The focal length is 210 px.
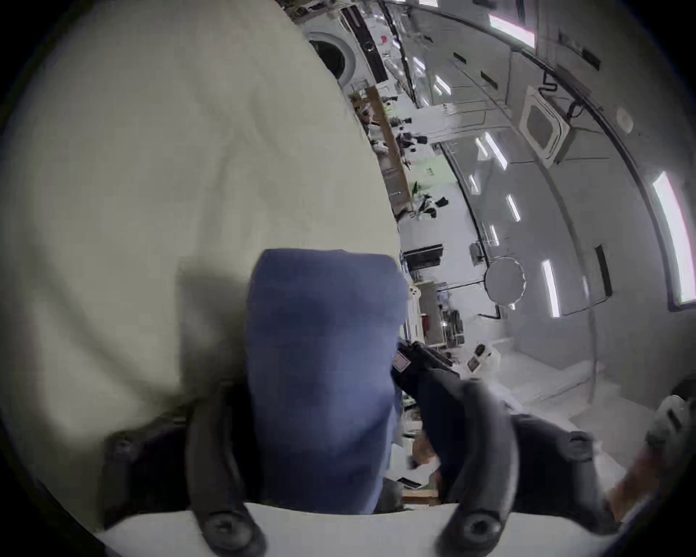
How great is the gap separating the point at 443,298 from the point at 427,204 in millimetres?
3821

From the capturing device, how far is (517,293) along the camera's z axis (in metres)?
2.65

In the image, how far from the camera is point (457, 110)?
446.7cm

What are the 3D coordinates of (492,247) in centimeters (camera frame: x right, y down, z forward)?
(481.8, -104.8, 578.7)

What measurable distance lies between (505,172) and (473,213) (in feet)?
7.14

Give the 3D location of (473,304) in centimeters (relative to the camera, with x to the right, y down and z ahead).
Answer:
(428.2, 87.8, 623.2)

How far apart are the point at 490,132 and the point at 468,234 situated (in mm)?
4117

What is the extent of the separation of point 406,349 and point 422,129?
7.27m

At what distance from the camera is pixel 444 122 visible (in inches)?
190.34

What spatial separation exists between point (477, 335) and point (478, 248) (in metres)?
2.98

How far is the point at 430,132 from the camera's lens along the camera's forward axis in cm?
526.0

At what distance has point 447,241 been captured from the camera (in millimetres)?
6140

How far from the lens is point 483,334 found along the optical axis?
604.5cm

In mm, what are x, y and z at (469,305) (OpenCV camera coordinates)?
(4164, 901, 6264)

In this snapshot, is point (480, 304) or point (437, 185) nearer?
point (437, 185)

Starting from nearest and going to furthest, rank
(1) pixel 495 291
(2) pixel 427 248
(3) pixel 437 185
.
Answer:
(1) pixel 495 291 < (3) pixel 437 185 < (2) pixel 427 248

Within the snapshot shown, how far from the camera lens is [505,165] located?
3458mm

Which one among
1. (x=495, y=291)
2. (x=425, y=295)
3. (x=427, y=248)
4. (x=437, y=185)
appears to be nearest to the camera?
(x=495, y=291)

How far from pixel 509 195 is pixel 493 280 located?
4.97m

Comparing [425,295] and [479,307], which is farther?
[479,307]

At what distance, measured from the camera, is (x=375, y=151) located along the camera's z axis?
397.4 cm

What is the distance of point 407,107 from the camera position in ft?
16.93
